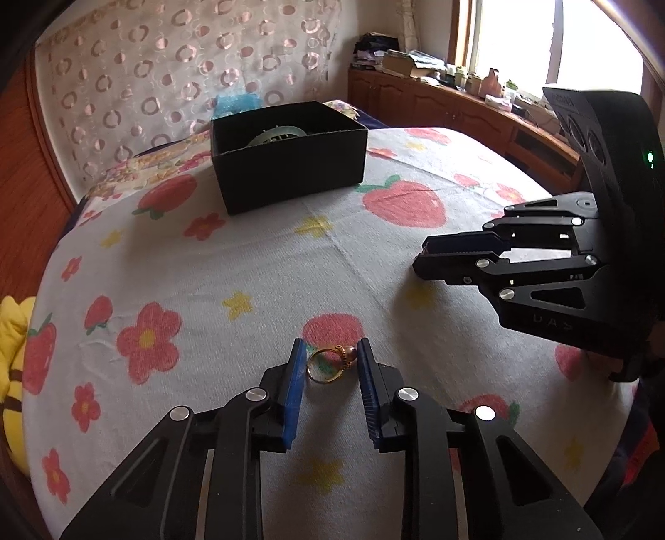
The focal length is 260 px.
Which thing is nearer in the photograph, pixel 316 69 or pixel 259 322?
pixel 259 322

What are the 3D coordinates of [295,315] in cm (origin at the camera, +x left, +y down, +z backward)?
(2.1, 1.9, -14.3)

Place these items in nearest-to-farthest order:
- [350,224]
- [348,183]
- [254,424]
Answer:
1. [254,424]
2. [350,224]
3. [348,183]

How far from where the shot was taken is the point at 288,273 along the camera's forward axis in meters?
0.162

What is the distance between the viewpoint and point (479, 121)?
3.247ft

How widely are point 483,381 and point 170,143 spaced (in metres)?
1.542

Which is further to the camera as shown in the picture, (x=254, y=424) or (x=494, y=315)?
(x=494, y=315)

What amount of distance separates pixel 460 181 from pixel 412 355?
21.9 cm

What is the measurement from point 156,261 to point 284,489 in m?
0.181

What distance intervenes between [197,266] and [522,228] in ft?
0.721

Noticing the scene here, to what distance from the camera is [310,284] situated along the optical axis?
157mm

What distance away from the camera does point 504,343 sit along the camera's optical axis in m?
0.131

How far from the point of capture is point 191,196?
22.1 centimetres

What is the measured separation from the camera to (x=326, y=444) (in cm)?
10.1

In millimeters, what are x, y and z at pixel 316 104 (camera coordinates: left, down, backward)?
(18, -210, -248)

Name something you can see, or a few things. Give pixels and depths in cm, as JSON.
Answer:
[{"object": "strawberry-and-flower printed bedspread", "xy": [233, 258], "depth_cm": 16.9}]

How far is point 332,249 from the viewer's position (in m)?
0.175

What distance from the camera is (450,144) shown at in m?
0.323
